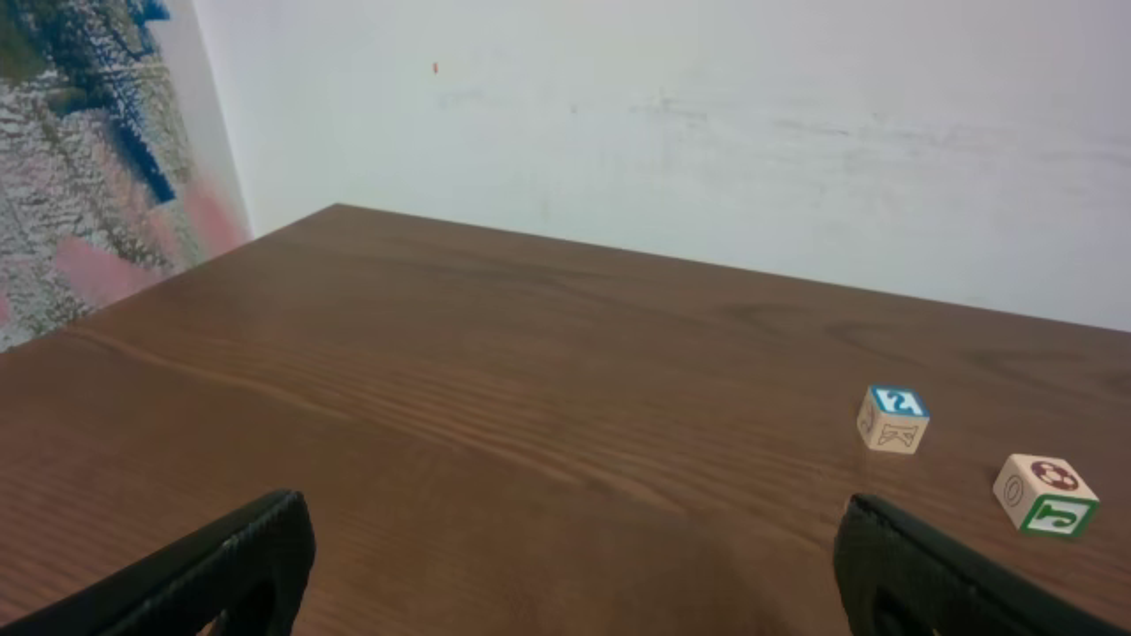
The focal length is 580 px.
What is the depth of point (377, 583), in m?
0.275
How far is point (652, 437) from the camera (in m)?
0.373
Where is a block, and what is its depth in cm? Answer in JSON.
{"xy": [1050, 502], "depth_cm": 30.1}
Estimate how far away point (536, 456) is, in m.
0.354
